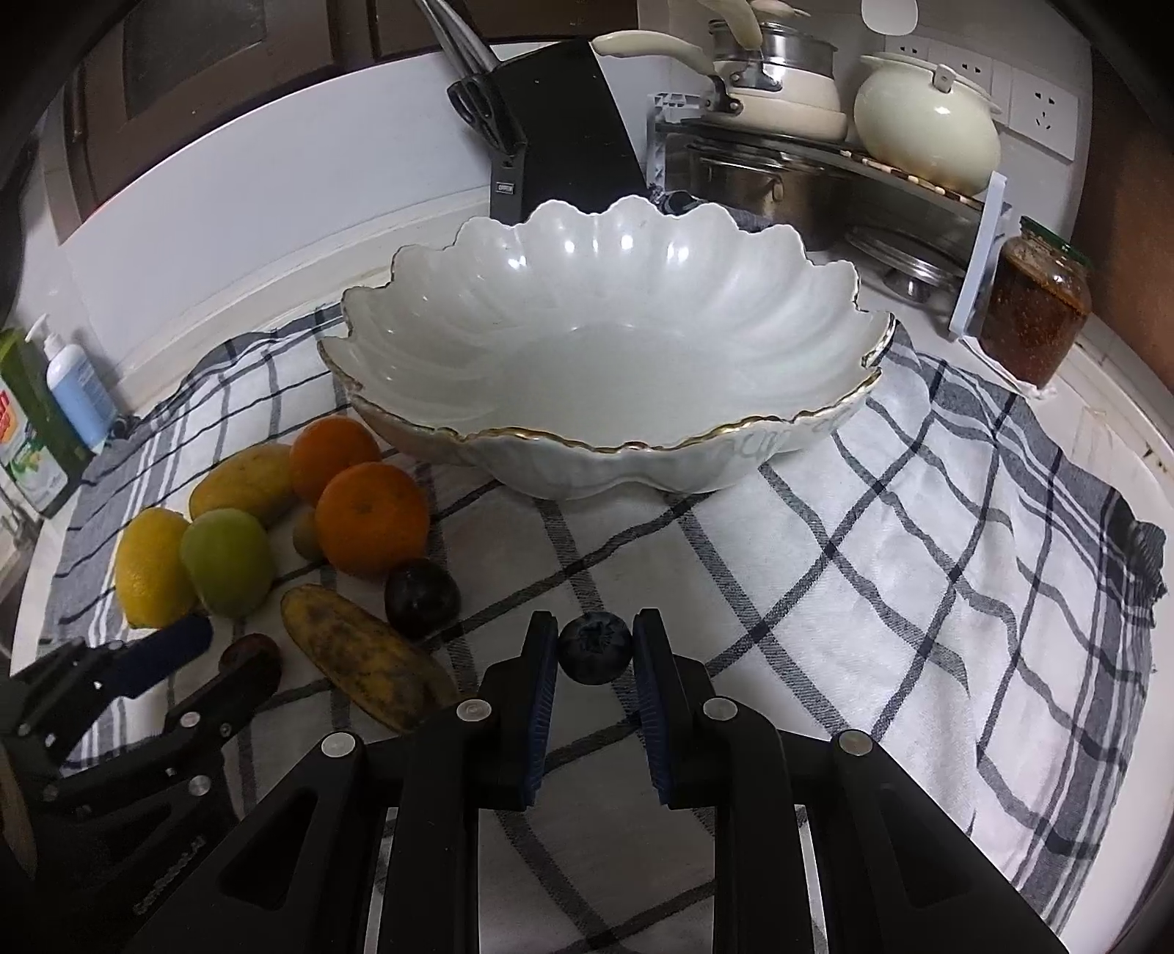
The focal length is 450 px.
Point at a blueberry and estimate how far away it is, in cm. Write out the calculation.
Location: (596, 641)
Endpoints: (579, 617), (611, 680)
Size in pixels = √((611 − 579)² + (680 − 617)²) = 71 px
True size ≈ 1.9 cm
Depth = focal length × true size ÷ size in pixels = 450 × 1.9 ÷ 71 = 12.0 cm
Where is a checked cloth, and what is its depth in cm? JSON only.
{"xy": [923, 581], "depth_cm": 15.7}
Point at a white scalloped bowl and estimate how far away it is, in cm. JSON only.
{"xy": [569, 352], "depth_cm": 26.3}
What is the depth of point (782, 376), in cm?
22.4
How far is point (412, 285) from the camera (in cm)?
24.6
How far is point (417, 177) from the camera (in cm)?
37.6
